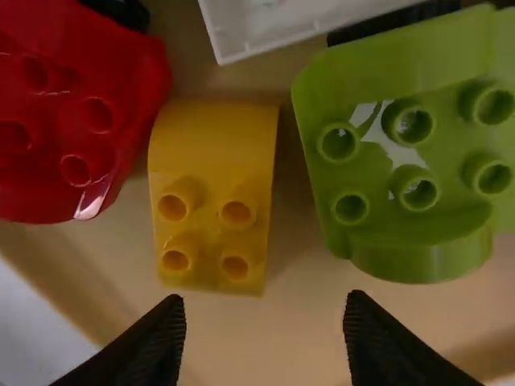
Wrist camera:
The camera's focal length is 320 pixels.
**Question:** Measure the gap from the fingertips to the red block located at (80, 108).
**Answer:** From the fingertips, the distance to the red block located at (80, 108) comes to 7.2 cm.

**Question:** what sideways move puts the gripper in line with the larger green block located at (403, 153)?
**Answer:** The off-center distance of the larger green block located at (403, 153) from the gripper centerline is 3.2 cm to the right.

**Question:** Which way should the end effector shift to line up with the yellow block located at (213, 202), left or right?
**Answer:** To line up with the yellow block located at (213, 202), the gripper must shift left.

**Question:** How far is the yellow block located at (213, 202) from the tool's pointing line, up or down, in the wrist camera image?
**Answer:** Viewed through the wrist-mounted camera, the yellow block located at (213, 202) is displaced vertically from the gripper's boresight by 3.5 cm up.

